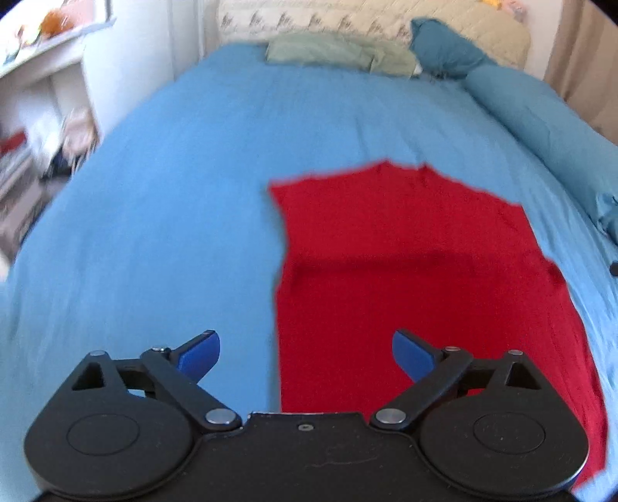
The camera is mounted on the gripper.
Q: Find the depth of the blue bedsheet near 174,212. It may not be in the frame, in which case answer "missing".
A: 35.5 centimeters
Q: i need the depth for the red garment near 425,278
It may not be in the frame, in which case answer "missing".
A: 31.6 centimeters
